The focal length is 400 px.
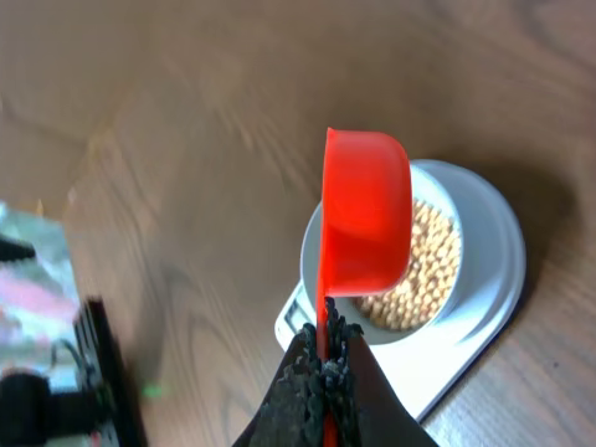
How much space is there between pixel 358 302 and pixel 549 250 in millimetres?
135

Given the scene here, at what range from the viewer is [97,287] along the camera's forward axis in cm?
72.8

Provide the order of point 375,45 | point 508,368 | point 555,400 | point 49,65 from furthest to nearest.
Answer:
point 49,65 → point 375,45 → point 508,368 → point 555,400

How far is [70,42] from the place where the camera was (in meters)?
0.79

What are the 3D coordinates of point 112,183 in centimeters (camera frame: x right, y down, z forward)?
(-36.0, -7.9, 79.8)

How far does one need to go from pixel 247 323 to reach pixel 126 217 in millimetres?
386

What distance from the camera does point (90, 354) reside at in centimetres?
62.2

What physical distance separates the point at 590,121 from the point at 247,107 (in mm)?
397

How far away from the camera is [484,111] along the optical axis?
31.6 cm

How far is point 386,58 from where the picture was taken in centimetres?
40.0

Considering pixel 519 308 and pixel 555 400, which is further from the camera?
pixel 519 308

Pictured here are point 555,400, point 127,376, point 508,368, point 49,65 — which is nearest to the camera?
point 555,400

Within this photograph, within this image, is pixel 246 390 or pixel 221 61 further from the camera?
pixel 221 61

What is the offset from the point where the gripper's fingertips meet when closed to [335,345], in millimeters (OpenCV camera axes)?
(4, -8, -8)

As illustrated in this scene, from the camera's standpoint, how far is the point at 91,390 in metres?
0.56

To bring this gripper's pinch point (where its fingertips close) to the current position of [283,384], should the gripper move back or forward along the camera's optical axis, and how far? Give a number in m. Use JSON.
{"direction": "back", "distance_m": 0.020}

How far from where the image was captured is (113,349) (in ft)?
2.07

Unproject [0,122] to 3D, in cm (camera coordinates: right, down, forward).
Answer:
(-58.7, -20.0, 81.6)

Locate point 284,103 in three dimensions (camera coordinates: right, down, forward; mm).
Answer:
(-15, -146, 491)

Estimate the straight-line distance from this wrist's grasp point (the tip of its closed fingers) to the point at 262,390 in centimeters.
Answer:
34.1

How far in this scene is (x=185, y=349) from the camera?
20.09 inches

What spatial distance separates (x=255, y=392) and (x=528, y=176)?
32.1 centimetres

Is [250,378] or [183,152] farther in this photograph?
[183,152]

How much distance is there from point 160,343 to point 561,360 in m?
0.47

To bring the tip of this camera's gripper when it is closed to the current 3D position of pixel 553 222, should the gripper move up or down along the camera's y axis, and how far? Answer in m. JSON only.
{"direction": "up", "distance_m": 0.035}

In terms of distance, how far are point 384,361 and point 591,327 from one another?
0.14 meters

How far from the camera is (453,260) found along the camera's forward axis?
258mm
